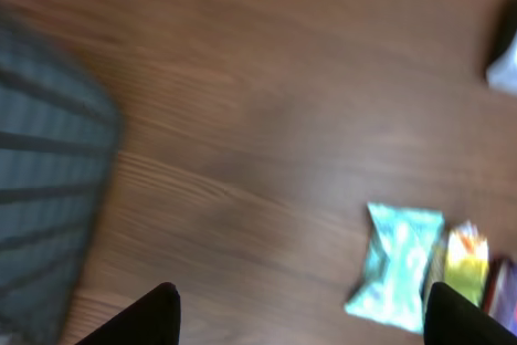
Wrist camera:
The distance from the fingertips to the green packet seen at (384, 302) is 34.3 cm.
